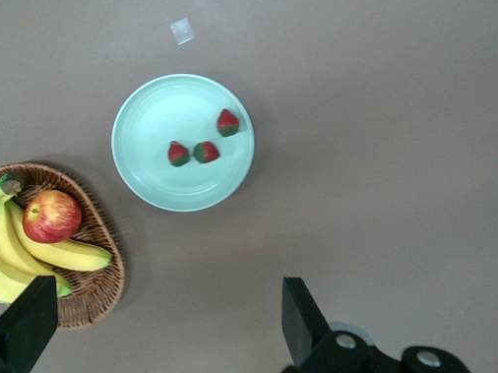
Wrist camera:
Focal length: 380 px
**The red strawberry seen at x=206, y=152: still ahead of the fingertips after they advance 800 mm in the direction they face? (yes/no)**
No.

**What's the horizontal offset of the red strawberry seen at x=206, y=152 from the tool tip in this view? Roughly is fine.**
Right 25 mm.

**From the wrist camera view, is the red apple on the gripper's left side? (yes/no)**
Yes.

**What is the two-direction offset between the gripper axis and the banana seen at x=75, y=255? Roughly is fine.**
Left 164 mm and down 137 mm.

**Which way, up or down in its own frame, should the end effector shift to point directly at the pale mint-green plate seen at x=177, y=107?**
Up.

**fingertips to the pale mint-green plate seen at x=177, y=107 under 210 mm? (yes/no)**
No.

